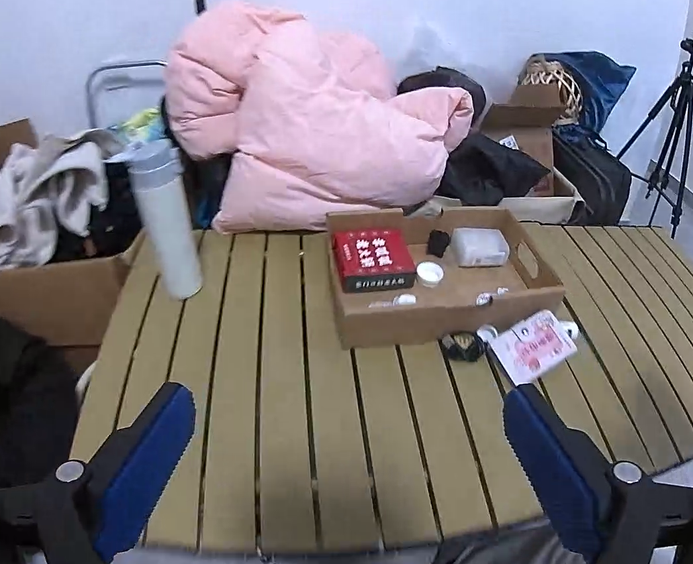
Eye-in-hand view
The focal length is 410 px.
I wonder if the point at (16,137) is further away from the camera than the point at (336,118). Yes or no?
Yes

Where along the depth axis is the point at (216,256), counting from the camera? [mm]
Approx. 626 mm

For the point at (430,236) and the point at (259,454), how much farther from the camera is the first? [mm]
Approx. 232 mm

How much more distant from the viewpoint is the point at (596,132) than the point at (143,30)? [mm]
Approx. 157 mm

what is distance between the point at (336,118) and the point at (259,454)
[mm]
Approx. 483 mm

